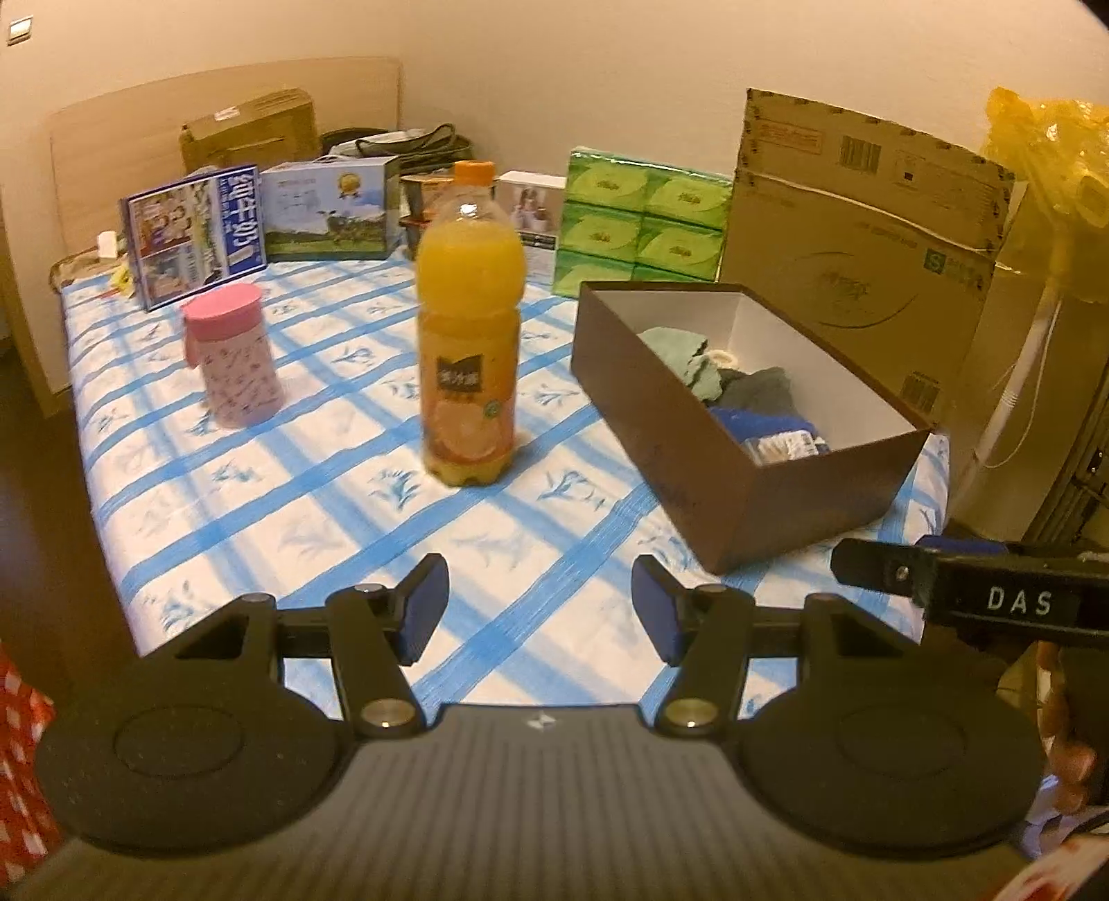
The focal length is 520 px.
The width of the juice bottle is 0.081 m.
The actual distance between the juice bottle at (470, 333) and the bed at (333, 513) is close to 0.192 m.
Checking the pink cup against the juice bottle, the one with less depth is the juice bottle.
